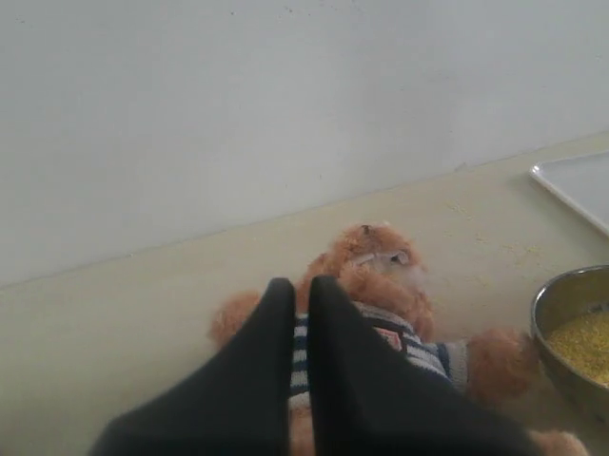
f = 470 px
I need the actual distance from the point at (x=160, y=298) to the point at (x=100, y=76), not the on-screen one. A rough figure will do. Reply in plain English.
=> The segment joining the point at (x=160, y=298) and the point at (x=100, y=76) has a length of 28 centimetres.
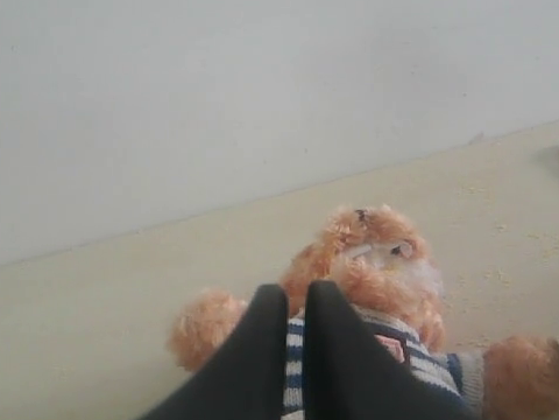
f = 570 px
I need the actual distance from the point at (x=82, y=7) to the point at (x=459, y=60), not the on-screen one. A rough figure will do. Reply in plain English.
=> The segment joining the point at (x=82, y=7) and the point at (x=459, y=60) has a length of 42 centimetres.
